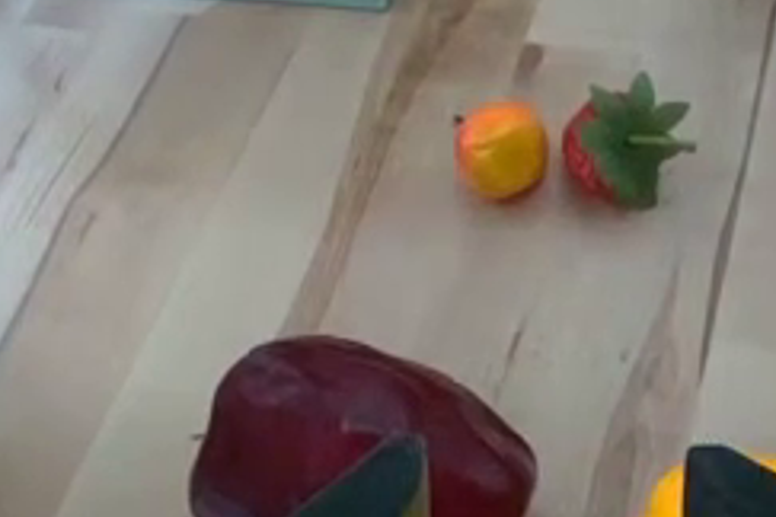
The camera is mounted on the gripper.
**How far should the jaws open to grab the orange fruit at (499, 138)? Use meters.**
around 0.03 m

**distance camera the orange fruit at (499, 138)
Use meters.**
around 0.33 m

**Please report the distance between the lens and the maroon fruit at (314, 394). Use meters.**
around 0.24 m

